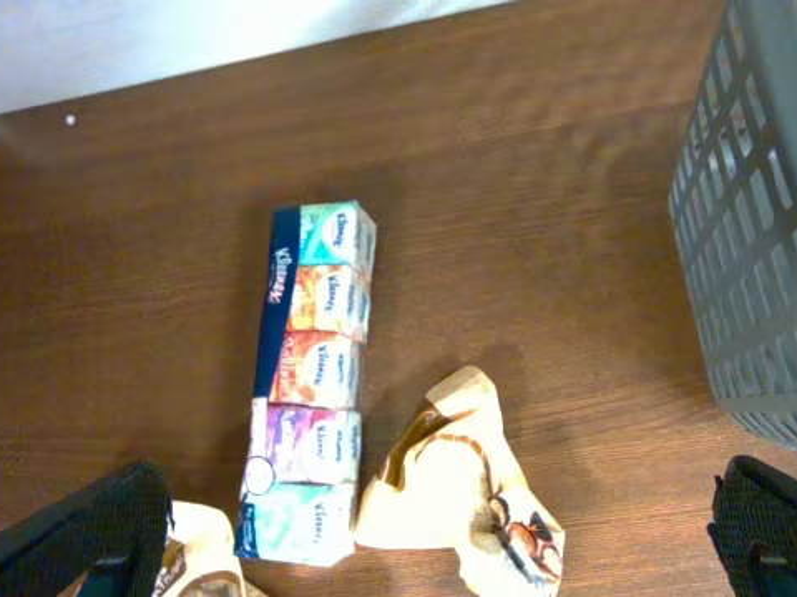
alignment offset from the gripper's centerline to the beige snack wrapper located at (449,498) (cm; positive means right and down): -0.5, 22.3
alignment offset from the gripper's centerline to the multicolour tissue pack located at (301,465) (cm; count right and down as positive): -10.9, 19.9
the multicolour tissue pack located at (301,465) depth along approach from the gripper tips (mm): 217
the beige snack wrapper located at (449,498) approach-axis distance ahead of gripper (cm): 21.0
